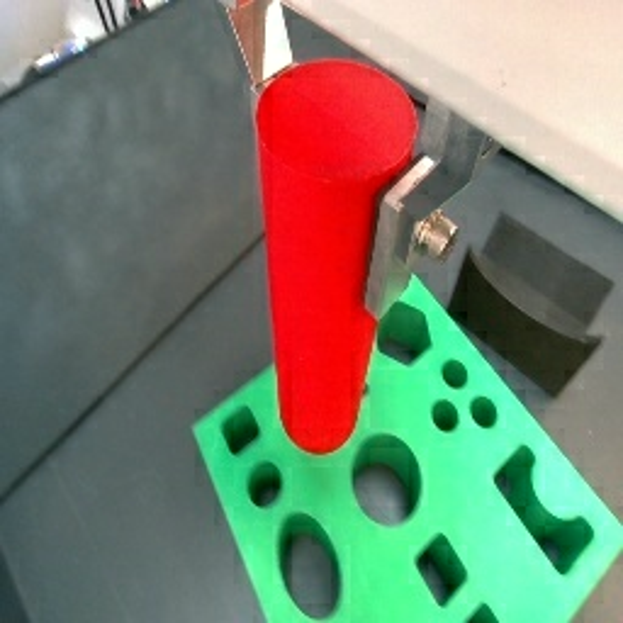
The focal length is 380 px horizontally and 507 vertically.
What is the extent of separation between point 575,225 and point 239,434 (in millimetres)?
435

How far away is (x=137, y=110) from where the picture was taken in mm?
384

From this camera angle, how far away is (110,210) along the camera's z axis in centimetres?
37.4

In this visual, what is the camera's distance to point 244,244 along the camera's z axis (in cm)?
44.9

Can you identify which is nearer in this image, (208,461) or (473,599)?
(473,599)

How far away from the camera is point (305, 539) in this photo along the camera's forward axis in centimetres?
31.1

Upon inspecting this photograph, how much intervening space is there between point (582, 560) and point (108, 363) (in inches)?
16.21

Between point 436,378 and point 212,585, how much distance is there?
0.725ft

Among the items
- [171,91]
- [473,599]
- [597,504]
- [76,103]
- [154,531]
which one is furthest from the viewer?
[171,91]

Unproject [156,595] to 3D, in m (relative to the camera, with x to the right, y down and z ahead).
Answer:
(-0.117, 0.167, 0.299)

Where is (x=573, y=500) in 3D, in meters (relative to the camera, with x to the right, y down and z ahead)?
(0.193, 0.100, 0.271)

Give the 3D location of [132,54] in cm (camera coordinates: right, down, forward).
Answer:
(-17.3, -19.7, 38.1)

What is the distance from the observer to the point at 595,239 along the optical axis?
0.445 meters

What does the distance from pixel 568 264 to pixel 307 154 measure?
0.391 m

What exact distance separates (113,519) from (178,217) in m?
0.229

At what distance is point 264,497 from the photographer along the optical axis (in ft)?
1.056

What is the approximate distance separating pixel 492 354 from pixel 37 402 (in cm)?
43.9

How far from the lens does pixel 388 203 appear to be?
104 mm

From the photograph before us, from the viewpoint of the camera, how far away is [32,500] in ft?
1.103

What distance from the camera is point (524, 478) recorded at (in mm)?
292

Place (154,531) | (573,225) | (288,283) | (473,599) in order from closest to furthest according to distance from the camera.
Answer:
(288,283) < (473,599) < (154,531) < (573,225)

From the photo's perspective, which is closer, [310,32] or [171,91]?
[171,91]

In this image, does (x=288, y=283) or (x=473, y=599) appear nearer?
(x=288, y=283)
